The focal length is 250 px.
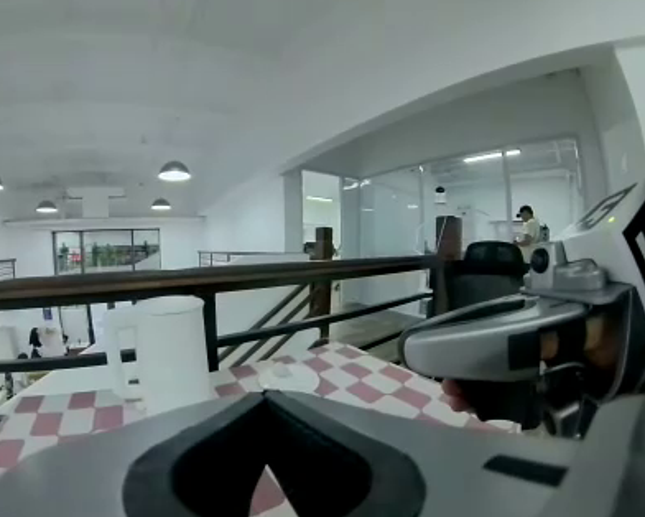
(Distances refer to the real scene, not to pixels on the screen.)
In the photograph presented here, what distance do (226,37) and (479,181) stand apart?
12.625 ft

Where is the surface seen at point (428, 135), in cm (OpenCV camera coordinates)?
(128.6, -141.0, 278.2)

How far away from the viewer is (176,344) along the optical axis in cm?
37.3

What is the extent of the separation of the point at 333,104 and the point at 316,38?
87.2 centimetres

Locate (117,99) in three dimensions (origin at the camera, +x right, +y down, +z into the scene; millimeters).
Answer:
(-2839, -2434, 2481)

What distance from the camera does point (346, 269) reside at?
99.1 cm

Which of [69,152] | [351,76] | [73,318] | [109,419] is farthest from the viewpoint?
[73,318]

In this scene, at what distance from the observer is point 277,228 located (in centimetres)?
374.6

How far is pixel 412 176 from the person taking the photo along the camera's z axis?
13.300 feet

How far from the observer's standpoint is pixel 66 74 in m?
1.660

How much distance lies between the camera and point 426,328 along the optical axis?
0.146 metres

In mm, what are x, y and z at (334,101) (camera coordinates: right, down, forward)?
(180, -1534, 2262)

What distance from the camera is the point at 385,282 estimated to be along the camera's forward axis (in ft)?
14.834

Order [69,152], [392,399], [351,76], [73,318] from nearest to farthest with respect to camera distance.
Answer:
[392,399] → [351,76] → [69,152] → [73,318]

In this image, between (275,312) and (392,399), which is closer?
(392,399)

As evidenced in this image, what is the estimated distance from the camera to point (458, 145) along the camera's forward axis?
3005mm

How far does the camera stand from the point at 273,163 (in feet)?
10.440

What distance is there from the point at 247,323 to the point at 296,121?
2348 mm

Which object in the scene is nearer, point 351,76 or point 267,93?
point 351,76

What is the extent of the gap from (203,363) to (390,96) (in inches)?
86.42

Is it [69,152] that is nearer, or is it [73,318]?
[69,152]

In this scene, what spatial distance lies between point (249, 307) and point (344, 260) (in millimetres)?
1604

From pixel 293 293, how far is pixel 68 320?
6.445 m
